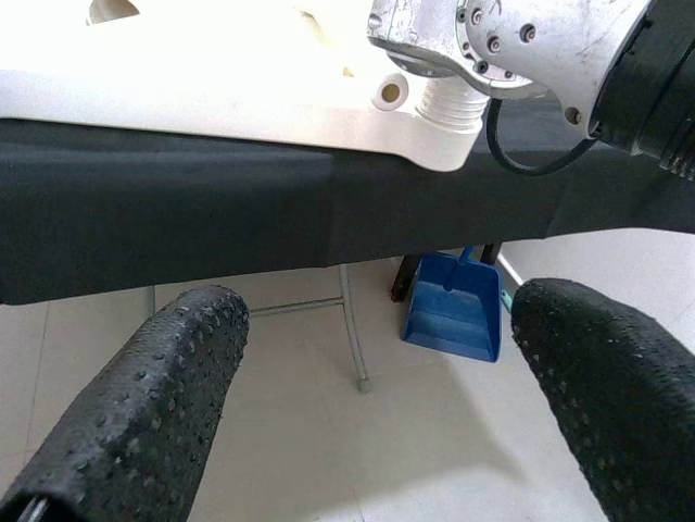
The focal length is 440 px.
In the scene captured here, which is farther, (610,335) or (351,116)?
(351,116)

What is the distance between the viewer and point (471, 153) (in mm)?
369

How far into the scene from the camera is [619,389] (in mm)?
69

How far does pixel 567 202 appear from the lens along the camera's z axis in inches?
18.46

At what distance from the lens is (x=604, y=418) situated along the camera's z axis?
7.1 centimetres

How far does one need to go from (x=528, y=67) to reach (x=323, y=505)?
0.834 meters

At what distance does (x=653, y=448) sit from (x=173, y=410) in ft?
0.228

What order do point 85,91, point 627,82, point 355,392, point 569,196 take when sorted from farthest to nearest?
point 355,392 → point 569,196 → point 85,91 → point 627,82

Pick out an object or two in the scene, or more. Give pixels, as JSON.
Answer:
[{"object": "blue dustpan", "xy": [453, 310]}]

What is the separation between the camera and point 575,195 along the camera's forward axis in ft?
1.529

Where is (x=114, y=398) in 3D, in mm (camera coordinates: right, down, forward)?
(-32, 19, 60)

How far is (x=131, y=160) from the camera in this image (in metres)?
0.291

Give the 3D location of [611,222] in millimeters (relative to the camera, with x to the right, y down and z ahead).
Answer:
(318, -47, 528)

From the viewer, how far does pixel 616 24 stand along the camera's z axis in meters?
0.145

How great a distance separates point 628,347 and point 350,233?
30.9 cm

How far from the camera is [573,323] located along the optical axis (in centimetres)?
8.3

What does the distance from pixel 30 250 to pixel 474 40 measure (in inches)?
11.68

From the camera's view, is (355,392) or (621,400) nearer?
(621,400)
